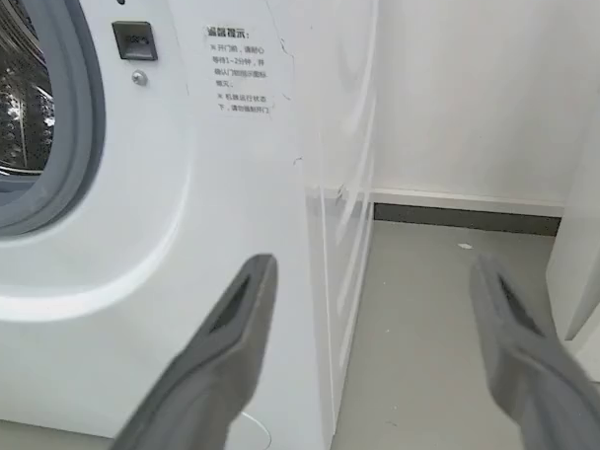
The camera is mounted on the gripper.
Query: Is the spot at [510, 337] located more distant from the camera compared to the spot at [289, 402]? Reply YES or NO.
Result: NO
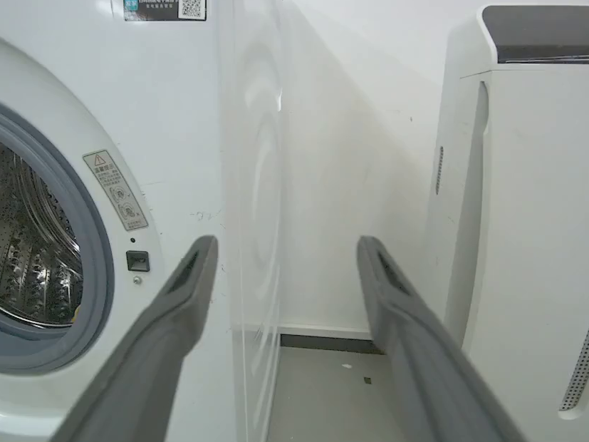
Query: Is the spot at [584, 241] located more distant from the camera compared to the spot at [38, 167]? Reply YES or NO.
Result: YES
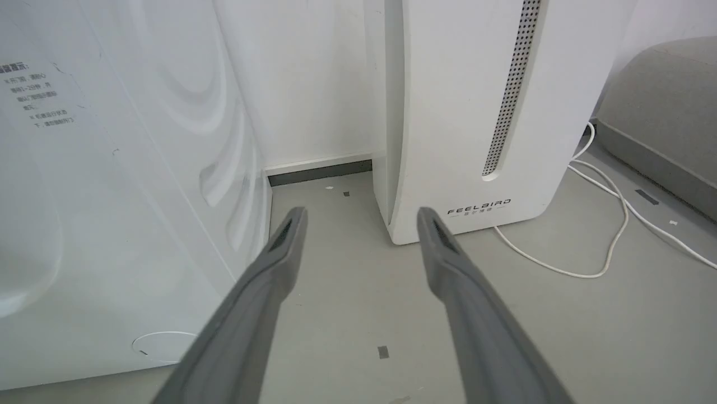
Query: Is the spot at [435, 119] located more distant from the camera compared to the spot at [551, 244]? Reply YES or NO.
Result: NO
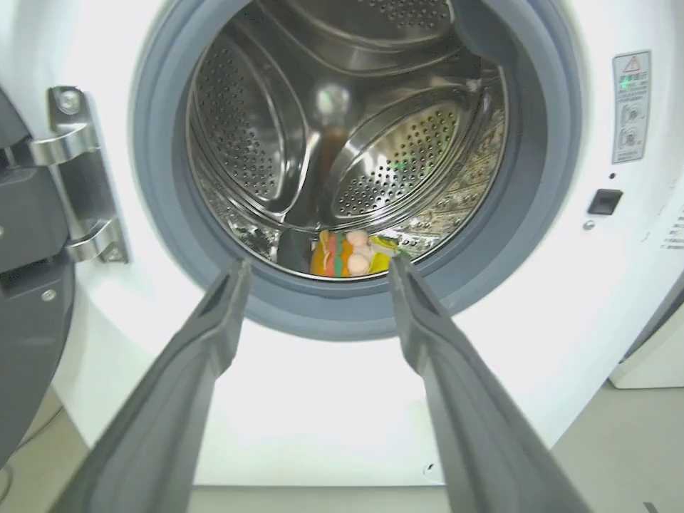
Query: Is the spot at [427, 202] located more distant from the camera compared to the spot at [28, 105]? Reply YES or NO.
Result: YES
